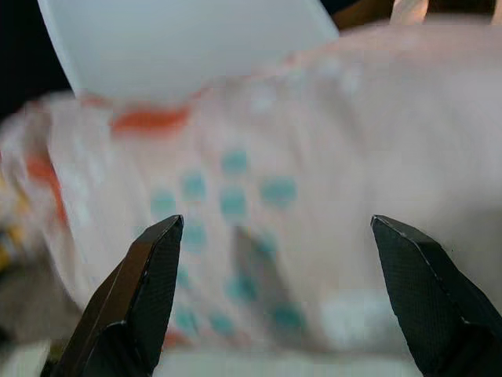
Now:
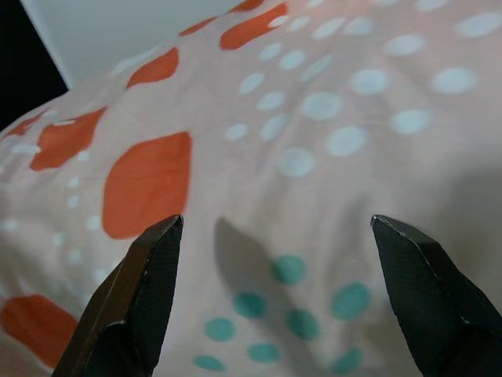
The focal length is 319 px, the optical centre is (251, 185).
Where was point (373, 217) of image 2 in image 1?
on the gripper
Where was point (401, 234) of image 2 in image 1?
on the gripper
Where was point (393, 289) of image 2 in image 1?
on the gripper
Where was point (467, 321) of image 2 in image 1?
on the gripper
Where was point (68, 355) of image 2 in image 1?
on the gripper
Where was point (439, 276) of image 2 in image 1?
on the gripper
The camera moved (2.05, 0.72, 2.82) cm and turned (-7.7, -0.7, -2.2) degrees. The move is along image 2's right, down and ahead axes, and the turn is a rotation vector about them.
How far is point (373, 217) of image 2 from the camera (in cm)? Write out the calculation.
Match in image 1: it moves with the camera, so can't triangulate
Estimated depth ≈ 11.1 cm
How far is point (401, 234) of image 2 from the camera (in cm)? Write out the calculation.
Match in image 1: it moves with the camera, so can't triangulate
Estimated depth ≈ 9.1 cm
